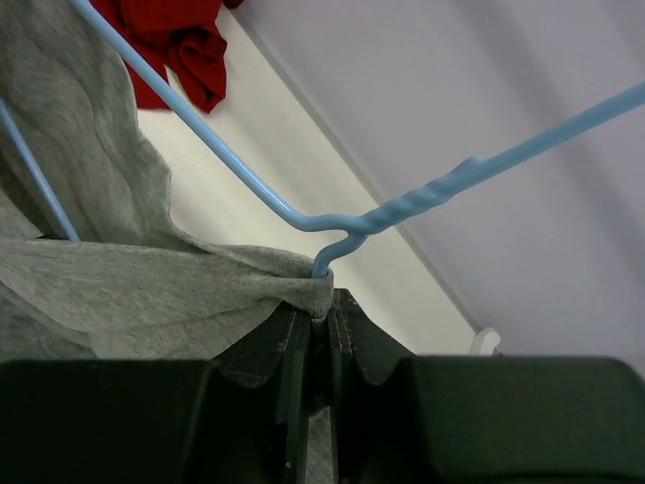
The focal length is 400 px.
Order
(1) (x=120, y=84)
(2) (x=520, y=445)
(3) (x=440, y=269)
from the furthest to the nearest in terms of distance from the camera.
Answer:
(3) (x=440, y=269) → (1) (x=120, y=84) → (2) (x=520, y=445)

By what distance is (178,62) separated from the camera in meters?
0.46

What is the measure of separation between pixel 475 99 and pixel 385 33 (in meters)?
0.14

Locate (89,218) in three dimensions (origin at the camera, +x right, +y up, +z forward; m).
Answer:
(-0.102, 0.010, 0.175)

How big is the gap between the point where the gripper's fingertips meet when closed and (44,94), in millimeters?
138

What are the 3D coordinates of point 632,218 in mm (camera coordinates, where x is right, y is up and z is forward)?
(376, 27, 470)

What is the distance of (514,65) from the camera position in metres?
0.44

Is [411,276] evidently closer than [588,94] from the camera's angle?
No

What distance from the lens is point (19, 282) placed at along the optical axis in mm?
154

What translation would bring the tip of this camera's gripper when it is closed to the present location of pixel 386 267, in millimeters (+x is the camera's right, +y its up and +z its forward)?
(101, -20, 446)

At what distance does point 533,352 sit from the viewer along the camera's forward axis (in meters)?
0.68

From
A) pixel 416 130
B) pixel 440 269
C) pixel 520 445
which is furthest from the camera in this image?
pixel 440 269

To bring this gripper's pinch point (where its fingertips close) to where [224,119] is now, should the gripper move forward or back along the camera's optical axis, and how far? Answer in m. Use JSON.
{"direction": "forward", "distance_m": 0.348}

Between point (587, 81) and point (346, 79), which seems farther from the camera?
point (346, 79)

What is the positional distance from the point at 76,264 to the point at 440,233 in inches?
22.14

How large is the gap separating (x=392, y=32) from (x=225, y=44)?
0.666 feet

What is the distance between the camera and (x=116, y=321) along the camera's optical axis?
151mm

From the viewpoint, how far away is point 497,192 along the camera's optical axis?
539mm

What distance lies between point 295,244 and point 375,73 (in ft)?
0.82

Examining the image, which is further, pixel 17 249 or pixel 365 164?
pixel 365 164

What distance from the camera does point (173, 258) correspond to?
13.4 centimetres

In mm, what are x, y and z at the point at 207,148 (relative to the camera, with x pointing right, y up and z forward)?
(-133, 109, 470)

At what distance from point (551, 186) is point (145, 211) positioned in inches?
19.69

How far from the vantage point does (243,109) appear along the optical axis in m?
0.52

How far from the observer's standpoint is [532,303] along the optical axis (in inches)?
24.40

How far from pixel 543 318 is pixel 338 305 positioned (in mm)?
627

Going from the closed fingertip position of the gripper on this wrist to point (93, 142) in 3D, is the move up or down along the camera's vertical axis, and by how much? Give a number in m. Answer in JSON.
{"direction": "up", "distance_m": 0.061}
